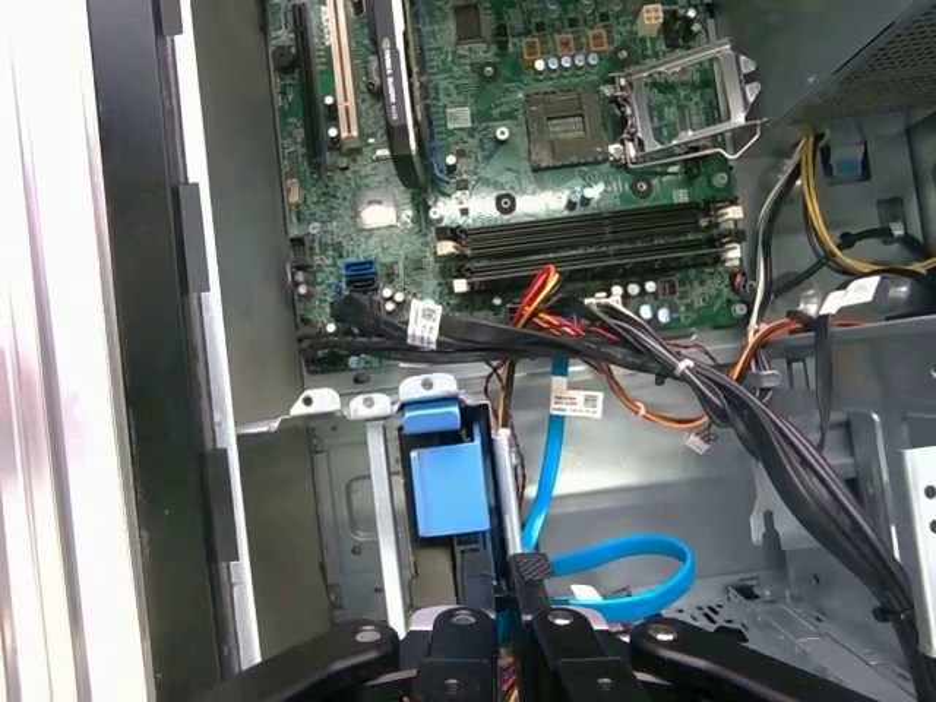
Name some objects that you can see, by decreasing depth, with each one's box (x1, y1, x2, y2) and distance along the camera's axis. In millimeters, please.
- green motherboard: [268, 0, 743, 333]; 318 mm
- metal CPU socket bracket: [611, 39, 763, 168]; 292 mm
- yellow wire: [801, 136, 936, 273]; 289 mm
- orange wire: [537, 314, 861, 430]; 282 mm
- yellow wire: [496, 269, 560, 429]; 251 mm
- blue plastic drive bracket: [410, 424, 490, 537]; 172 mm

